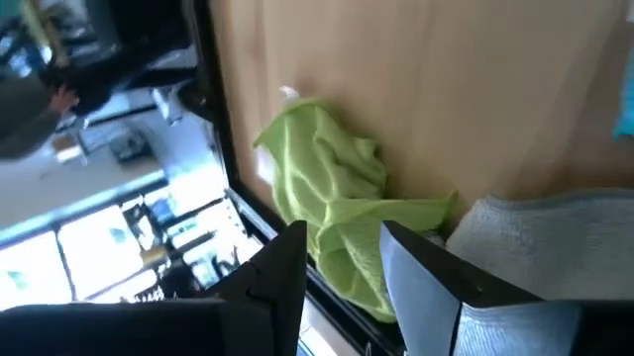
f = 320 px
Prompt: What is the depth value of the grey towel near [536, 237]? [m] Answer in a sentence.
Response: The distance between the lens and the grey towel near [536, 237] is 0.146 m.

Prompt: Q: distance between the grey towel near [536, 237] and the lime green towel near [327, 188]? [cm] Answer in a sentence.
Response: The real-world distance between the grey towel near [536, 237] and the lime green towel near [327, 188] is approximately 12.9 cm.

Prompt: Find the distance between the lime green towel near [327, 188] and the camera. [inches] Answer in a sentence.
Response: The camera is separated from the lime green towel near [327, 188] by 9.1 in.

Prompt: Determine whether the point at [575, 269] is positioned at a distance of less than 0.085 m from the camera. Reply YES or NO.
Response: NO

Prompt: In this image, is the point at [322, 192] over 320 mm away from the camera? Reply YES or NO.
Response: NO

